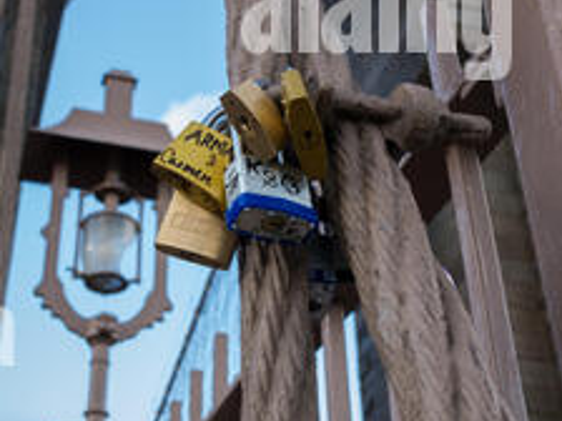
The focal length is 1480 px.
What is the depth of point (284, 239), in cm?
70.9
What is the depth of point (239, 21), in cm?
76.5
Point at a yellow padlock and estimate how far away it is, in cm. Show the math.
Position in the image: (304, 126)
Endpoints: (289, 71), (319, 181)
Size in the image = √((319 - 289)² + (181 - 71)²) = 114 px
Physical size ≈ 5.5 cm
Distance from the camera = focal length × physical size / size in the image = 1480 × 5.5 / 114 = 71.4 cm
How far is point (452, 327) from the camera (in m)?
0.68
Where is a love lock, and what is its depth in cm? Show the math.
Position in the image: (269, 199)
Endpoints: (232, 129), (304, 239)
Size in the image = √((304 - 232)² + (239 - 129)²) = 131 px
Physical size ≈ 6.3 cm
Distance from the camera = focal length × physical size / size in the image = 1480 × 6.3 / 131 = 71.2 cm
